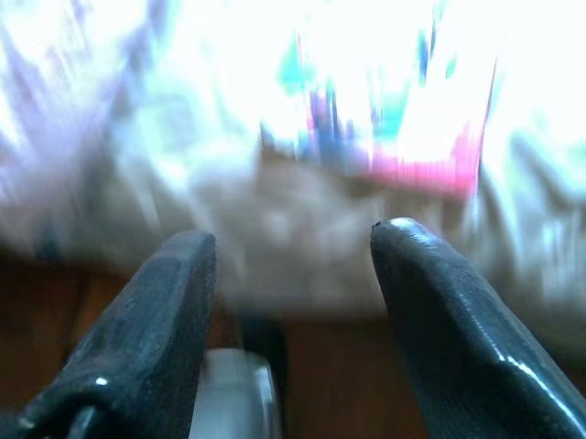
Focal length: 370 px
Pixel column 477, row 157 has a depth from the camera of 10.2 in.
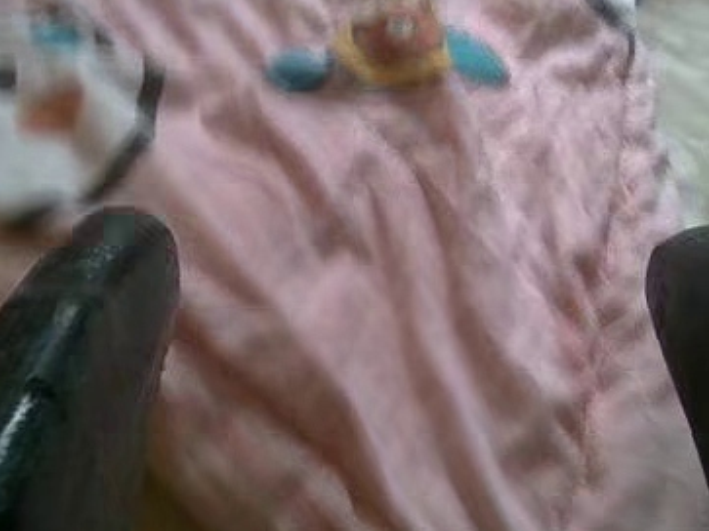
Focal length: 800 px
Pixel column 405, row 258 has a depth from the camera of 13.1 in.
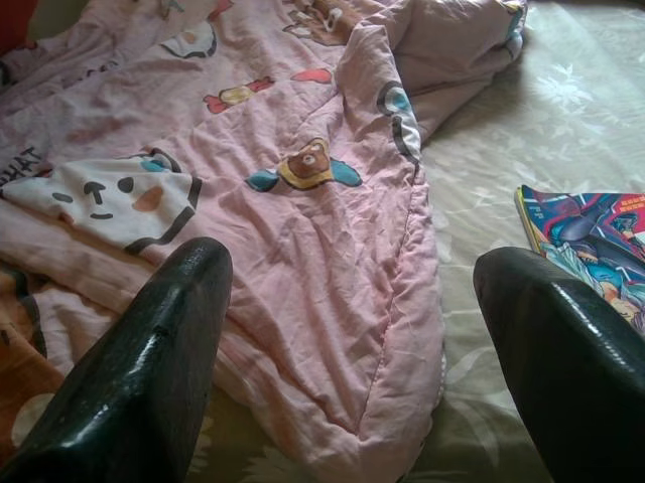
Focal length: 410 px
Pixel column 547, row 33 has a depth from the camera of 33.7 in.
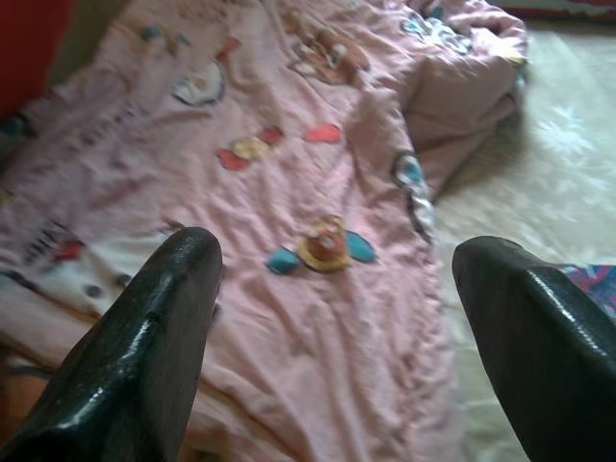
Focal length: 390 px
Pixel column 361, row 211 has a depth from the camera of 20.3 in.
